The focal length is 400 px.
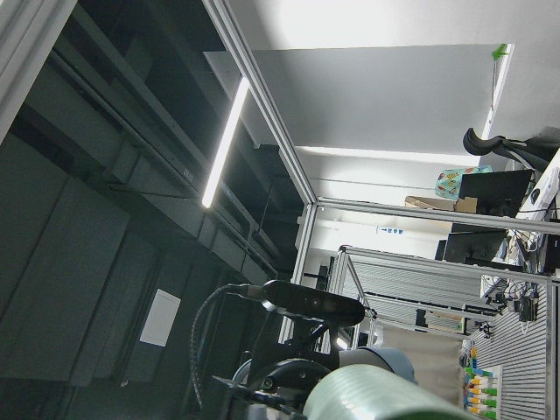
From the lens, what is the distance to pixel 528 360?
1.907m

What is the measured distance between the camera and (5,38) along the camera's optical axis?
0.443m

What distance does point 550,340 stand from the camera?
5.417ft

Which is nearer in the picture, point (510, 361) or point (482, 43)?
point (510, 361)

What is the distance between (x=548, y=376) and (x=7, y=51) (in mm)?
2018

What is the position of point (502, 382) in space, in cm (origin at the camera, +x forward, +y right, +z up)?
(235.3, 130.2, -102.1)

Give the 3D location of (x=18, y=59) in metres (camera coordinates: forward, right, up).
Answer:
(0.450, -0.293, 0.167)

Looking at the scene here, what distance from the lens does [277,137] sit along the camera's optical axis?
110.9cm

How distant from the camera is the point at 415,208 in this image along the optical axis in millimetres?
1444

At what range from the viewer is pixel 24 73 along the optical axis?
463 mm

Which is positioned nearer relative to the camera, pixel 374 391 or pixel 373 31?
pixel 374 391

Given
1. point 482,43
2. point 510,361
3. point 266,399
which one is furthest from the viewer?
point 482,43

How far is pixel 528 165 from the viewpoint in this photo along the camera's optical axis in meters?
2.594

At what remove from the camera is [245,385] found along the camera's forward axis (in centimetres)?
33.0

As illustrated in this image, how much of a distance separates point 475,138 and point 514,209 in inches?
25.45

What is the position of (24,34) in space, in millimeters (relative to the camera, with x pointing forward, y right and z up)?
(455, -290, 197)

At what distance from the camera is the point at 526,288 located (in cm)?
201.3

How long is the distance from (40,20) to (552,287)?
6.550 feet

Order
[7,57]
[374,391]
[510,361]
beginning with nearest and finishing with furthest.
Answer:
[374,391]
[7,57]
[510,361]

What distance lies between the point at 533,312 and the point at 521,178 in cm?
64.3

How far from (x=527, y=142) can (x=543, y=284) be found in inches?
40.65

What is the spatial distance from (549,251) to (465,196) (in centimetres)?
46.8
